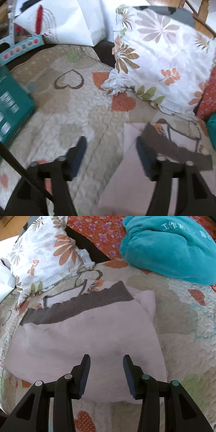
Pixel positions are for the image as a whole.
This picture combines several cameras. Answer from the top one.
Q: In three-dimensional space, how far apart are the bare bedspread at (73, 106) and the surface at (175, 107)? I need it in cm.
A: About 37 cm.
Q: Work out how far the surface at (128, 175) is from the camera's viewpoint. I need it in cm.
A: The surface at (128, 175) sits about 20 cm away.
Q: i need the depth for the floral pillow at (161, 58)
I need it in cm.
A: Roughly 29 cm.
